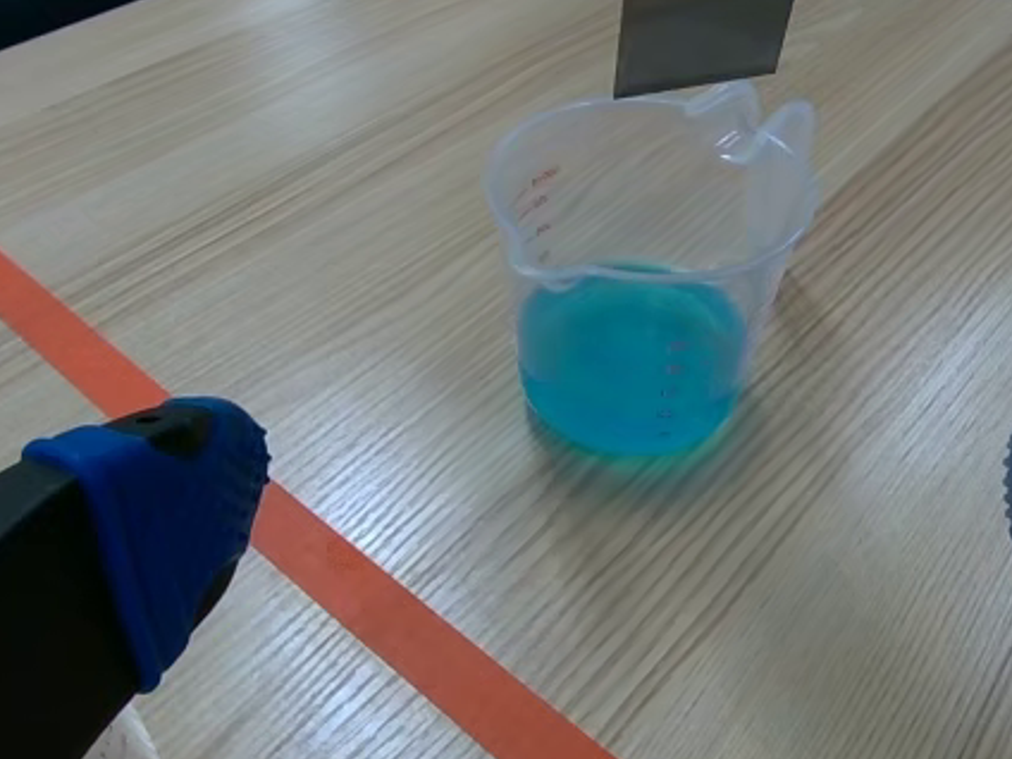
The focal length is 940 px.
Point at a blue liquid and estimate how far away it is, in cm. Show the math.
Location: (628, 361)
Edge pixels: (521, 362), (738, 372)
Apparent size = sqrt((738 - 521)**2 + (372 - 362)**2) = 217 px
Actual size ~ 6.9 cm
Depth = focal length * actual size / apparent size = 940 * 6.9 / 217 = 29.9 cm
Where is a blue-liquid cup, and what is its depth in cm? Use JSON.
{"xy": [655, 213], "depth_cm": 32.6}
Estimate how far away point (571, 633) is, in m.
0.269
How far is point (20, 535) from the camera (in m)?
0.076
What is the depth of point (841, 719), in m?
0.251
